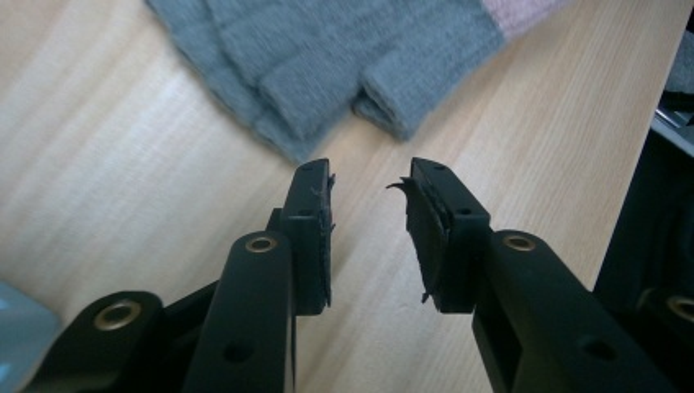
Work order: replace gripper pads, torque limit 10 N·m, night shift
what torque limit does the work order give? The work order gives a torque limit of 10 N·m.
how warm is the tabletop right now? Can't tell the tabletop's temperature from a photo.
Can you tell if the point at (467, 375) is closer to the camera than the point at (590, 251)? yes
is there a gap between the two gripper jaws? Yes, the jaws are open with a gap between them.
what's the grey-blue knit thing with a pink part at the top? It looks like a knitted glove.
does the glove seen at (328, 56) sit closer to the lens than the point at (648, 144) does yes
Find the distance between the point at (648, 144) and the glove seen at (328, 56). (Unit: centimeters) 17.8
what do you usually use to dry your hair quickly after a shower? A hair dryer
